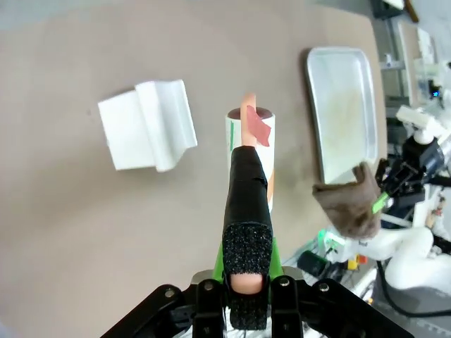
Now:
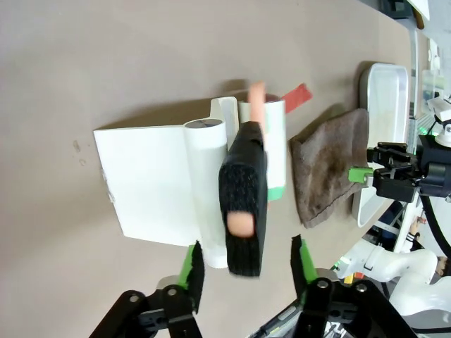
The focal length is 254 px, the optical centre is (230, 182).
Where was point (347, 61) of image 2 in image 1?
[287, 50]
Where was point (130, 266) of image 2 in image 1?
[119, 195]
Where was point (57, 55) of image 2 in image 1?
[75, 65]
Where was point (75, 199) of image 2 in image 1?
[85, 144]
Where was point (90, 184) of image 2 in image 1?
[94, 135]
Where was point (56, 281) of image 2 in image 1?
[68, 201]
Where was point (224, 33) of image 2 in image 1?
[173, 43]
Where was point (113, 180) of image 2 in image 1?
[107, 131]
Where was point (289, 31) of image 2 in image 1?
[224, 35]
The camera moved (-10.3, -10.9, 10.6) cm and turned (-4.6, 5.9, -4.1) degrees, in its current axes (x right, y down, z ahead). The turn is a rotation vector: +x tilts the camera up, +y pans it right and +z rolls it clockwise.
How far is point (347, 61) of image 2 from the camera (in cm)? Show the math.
Match in image 1: (287, 50)
Lens distortion: too large to triangulate
Depth ≈ 36.3 cm
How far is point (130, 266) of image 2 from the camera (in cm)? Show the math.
Match in image 1: (119, 195)
Lens distortion: too large to triangulate
Depth ≈ 23.8 cm
